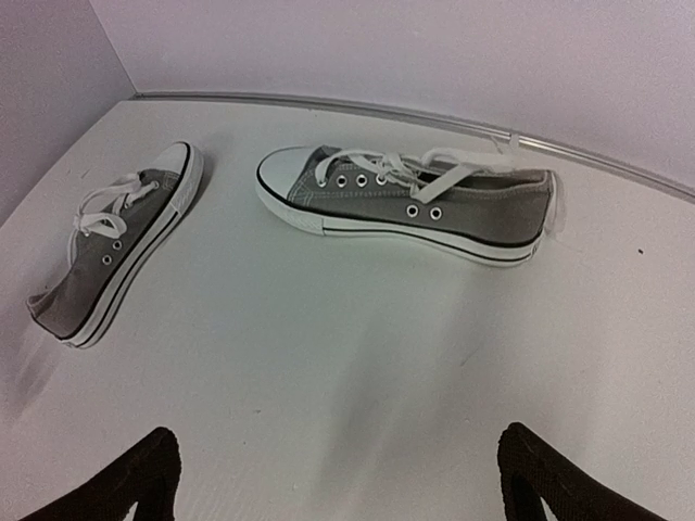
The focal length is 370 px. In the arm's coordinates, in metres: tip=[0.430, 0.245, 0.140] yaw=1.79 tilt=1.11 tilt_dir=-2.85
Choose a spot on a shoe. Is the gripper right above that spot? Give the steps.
Shoe: pixel (112, 241)
Where the gripper would land: (380, 478)
Error right in the image ≈ -0.225 m
Error up in the image ≈ 0.181 m
Image right, in the arm's axes = (cos(yaw), sin(yaw)) = (cos(1.79), sin(1.79)) = (-0.217, 0.976)
Image up, in the arm's axes = (-sin(yaw), cos(yaw)) = (-0.976, -0.217)
Move = error right · image right + error up · image up = -0.225 · (-0.217, 0.976) + 0.181 · (-0.976, -0.217) = (-0.128, -0.259) m
Target = tip + move = (0.430, 0.245) + (-0.128, -0.259) = (0.302, -0.014) m
Distance to move = √((-0.128)² + (-0.259)²) = 0.289 m
Lined up (within 0.02 m)? 0.289 ≥ 0.02, so no
